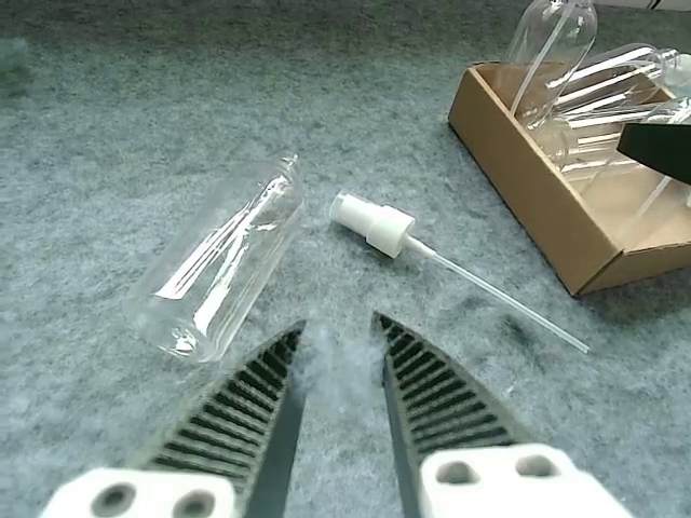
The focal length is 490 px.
Operator: Estimate the true distance between the spot at (x=393, y=185) and the spot at (x=176, y=353). A rough figure will do. Answer in a sentence.
Robot: The direct distance between the spot at (x=393, y=185) and the spot at (x=176, y=353) works out to 155 millimetres.
Operator: Estimate the true distance between the spot at (x=635, y=296) and the spot at (x=496, y=104). A rough figure will do. Answer in a sentence.
Robot: The direct distance between the spot at (x=635, y=296) and the spot at (x=496, y=104) works out to 135 millimetres.
Operator: Estimate the true distance between the spot at (x=414, y=76) and the spot at (x=351, y=120). A rough figure will do. Answer in a sentence.
Robot: The direct distance between the spot at (x=414, y=76) and the spot at (x=351, y=120) works out to 83 millimetres.
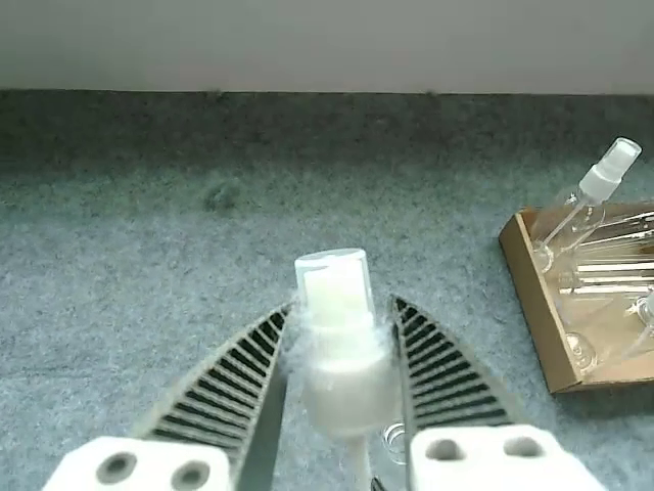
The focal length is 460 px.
Operator: Estimate the true distance between the spot at (x=465, y=85) and the spot at (x=188, y=24). A rough figure will do. Answer in a sentence.
Robot: The direct distance between the spot at (x=465, y=85) and the spot at (x=188, y=24) works out to 305 millimetres.
Operator: Estimate the true distance between the spot at (x=504, y=101) and the spot at (x=596, y=41). A rough figure will do. Answer in a sentence.
Robot: The direct distance between the spot at (x=504, y=101) and the spot at (x=596, y=41) works out to 108 millimetres.
Operator: Estimate the true distance between the spot at (x=614, y=140) and the spot at (x=410, y=359). A rough figure will do. Answer in a sentence.
Robot: The direct distance between the spot at (x=614, y=140) and the spot at (x=410, y=359) works out to 550 millimetres.
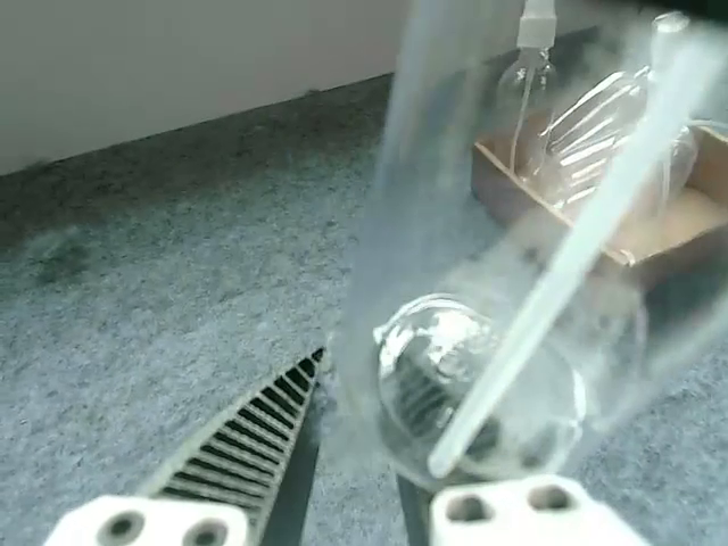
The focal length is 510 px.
Operator: Estimate the true distance between the spot at (x=691, y=523) and the spot at (x=638, y=424). A rough figure will do. Answer in a sentence.
Robot: The direct distance between the spot at (x=691, y=523) and the spot at (x=638, y=424) works out to 46 millimetres.
Operator: Estimate the true distance between the spot at (x=115, y=389) and the spot at (x=97, y=489). A rough figure will do. Answer in a sentence.
Robot: The direct distance between the spot at (x=115, y=389) and the spot at (x=97, y=489) works out to 54 millimetres.
Operator: Estimate the true distance between the spot at (x=101, y=521) and the spot at (x=258, y=92). A rough figure will do. Answer in a sentence.
Robot: The direct distance between the spot at (x=101, y=521) and the spot at (x=258, y=92) works out to 443 millimetres.
